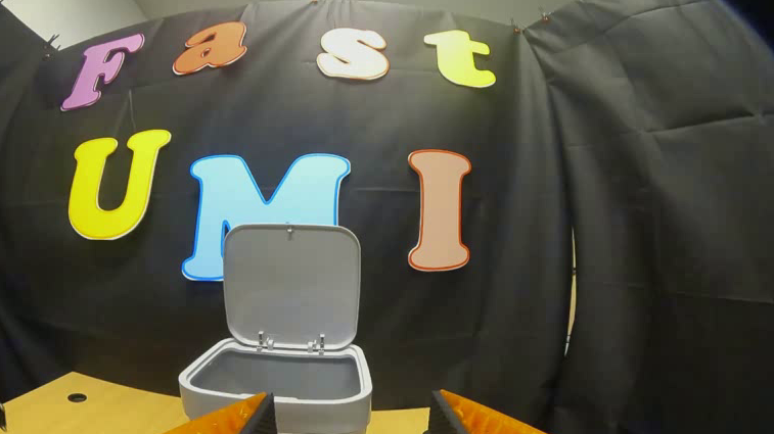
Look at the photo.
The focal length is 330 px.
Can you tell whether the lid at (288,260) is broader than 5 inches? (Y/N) Y.
